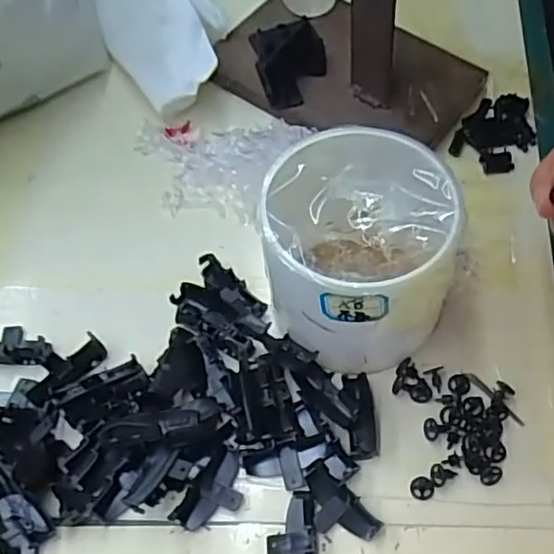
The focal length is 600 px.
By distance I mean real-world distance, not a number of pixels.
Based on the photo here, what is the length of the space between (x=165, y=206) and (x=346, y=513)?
20.2cm

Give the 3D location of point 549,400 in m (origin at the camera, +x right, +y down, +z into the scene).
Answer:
(0.134, 0.060, 0.276)

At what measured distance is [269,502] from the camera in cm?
26.0

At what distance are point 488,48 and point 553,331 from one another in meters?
0.205

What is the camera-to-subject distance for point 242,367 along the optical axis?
298 millimetres

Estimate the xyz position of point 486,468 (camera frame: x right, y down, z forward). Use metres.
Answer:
(0.095, 0.086, 0.253)

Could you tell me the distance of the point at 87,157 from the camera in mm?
384

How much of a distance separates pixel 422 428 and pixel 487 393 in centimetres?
3.7

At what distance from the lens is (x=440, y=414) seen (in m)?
0.276

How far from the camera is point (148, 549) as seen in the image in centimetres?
25.3

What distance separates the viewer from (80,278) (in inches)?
13.41

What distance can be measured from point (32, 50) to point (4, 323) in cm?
14.9

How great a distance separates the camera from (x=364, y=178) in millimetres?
272

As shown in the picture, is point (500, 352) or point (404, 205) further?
point (500, 352)

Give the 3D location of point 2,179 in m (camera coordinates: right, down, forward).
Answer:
(-0.148, -0.047, 0.381)

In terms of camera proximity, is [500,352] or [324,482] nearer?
[324,482]

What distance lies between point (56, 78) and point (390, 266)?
251 millimetres

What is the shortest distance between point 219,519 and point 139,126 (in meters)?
0.237

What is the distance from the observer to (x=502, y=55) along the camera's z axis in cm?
41.5

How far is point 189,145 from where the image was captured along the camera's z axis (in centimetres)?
38.6
